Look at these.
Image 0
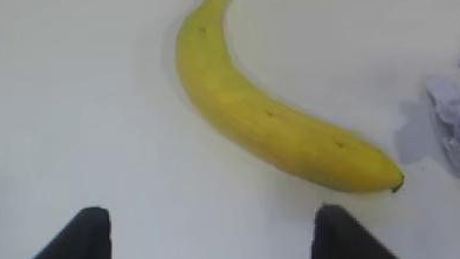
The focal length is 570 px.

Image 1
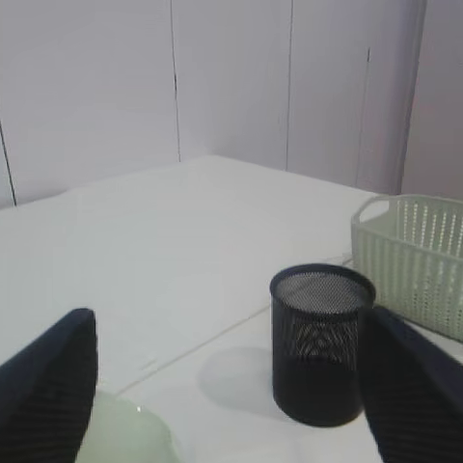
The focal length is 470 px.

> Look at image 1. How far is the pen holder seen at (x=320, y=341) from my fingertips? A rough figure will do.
The gap from the gripper tips to the pen holder seen at (x=320, y=341) is around 25 cm.
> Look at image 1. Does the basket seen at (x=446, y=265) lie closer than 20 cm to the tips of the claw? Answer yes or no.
no
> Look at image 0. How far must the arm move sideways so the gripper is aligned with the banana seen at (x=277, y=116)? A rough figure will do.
The lateral shift required before the jaws line up with the banana seen at (x=277, y=116) is 5 cm right.
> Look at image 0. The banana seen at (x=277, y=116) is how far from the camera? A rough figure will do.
From the look of it, the banana seen at (x=277, y=116) is 38 cm from the camera.
